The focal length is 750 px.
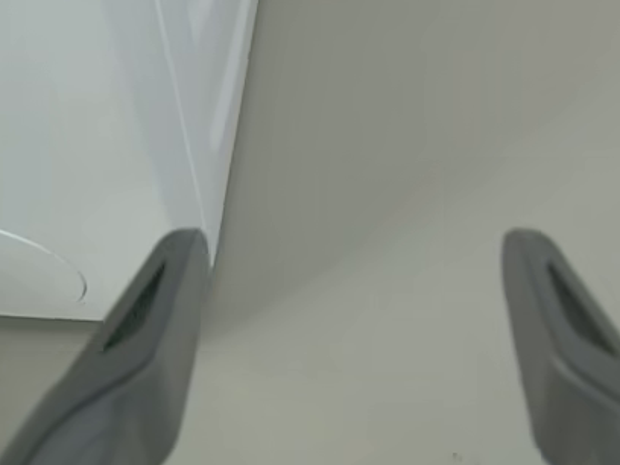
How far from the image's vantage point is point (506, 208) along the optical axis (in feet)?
1.783

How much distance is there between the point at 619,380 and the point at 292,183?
0.489 metres

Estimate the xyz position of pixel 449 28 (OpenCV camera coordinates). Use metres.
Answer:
(0.123, -0.183, 0.658)

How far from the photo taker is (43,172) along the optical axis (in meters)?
0.337

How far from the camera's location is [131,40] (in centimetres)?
29.0

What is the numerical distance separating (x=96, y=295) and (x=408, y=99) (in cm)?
30.5

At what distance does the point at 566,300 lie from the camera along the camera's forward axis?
0.094 metres

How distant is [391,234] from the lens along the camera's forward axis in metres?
0.537

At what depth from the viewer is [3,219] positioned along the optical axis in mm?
372

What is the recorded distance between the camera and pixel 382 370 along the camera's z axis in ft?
1.574

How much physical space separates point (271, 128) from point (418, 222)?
0.145 m

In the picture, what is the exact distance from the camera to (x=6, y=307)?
1.498 feet

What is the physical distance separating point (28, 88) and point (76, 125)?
0.025 meters

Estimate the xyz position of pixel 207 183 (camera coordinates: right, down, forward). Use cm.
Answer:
(-6.4, -3.1, 46.5)

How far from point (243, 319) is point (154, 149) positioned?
0.194 meters

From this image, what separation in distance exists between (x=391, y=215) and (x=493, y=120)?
0.415 ft

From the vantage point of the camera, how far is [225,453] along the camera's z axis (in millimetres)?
453

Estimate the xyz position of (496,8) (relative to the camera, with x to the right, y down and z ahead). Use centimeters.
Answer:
(16.9, -20.6, 67.1)
